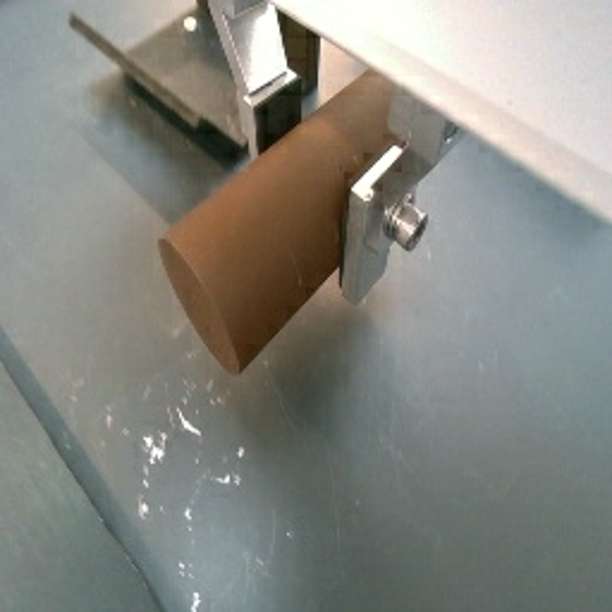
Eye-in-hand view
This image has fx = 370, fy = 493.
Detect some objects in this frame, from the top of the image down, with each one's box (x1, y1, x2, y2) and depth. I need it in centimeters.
1. metal bracket: [208, 0, 301, 158], 12.7 cm
2. metal bracket: [339, 91, 459, 304], 10.7 cm

